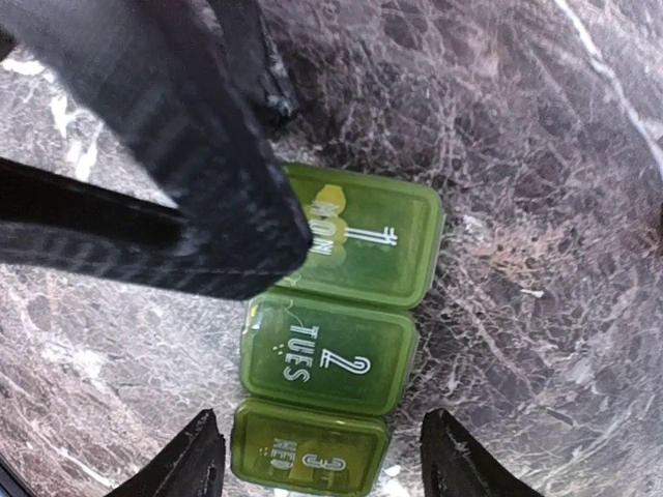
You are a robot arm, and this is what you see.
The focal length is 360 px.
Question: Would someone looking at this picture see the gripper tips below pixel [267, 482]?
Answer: no

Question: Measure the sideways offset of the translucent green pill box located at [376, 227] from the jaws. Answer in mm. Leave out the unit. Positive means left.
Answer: -11

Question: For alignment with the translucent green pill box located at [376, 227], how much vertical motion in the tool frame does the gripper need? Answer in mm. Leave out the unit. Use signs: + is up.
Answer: 59

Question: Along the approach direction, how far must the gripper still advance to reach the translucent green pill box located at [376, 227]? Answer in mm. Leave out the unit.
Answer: 8

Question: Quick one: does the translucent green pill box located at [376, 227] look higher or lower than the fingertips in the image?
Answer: higher

